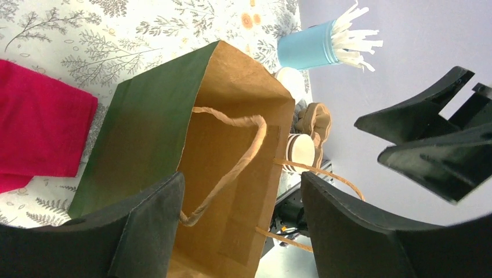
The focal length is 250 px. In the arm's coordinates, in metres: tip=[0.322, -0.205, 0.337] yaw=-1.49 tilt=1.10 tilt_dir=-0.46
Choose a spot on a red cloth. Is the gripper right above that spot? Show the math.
Red cloth: pixel (46, 108)
Where the gripper would land: (113, 156)
Offset right in the picture: about -0.058 m
Offset up in the picture: about 0.061 m
Picture right, in the arm's axes = (cos(yaw), sin(yaw)) = (cos(-1.49), sin(-1.49)) = (0.081, -0.997)
Picture up, in the arm's axes = (-sin(yaw), cos(yaw)) = (0.997, 0.081)
Move = offset right * picture right + offset up * picture up = -0.058 * (0.081, -0.997) + 0.061 * (0.997, 0.081) = (0.056, 0.063) m
Goal = tip + move = (0.322, -0.205) + (0.056, 0.063) = (0.378, -0.142) m
Distance to move = sqrt(0.056^2 + 0.063^2) = 0.084 m
Lined up (within 0.02 m)? 0.084 >= 0.02, so no
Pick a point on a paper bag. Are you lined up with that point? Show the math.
Paper bag: pixel (159, 139)
Where the gripper would land: (113, 156)
Offset right in the picture: about -0.001 m
Offset up in the picture: about 0.020 m
Picture right, in the arm's axes = (cos(yaw), sin(yaw)) = (cos(-1.49), sin(-1.49)) = (0.081, -0.997)
Picture up, in the arm's axes = (-sin(yaw), cos(yaw)) = (0.997, 0.081)
Move = offset right * picture right + offset up * picture up = -0.001 * (0.081, -0.997) + 0.020 * (0.997, 0.081) = (0.020, 0.003) m
Goal = tip + move = (0.322, -0.205) + (0.020, 0.003) = (0.342, -0.202) m
Distance to move = sqrt(0.020^2 + 0.003^2) = 0.02022 m
Lined up (within 0.02 m)? 0.02022 >= 0.02, so no
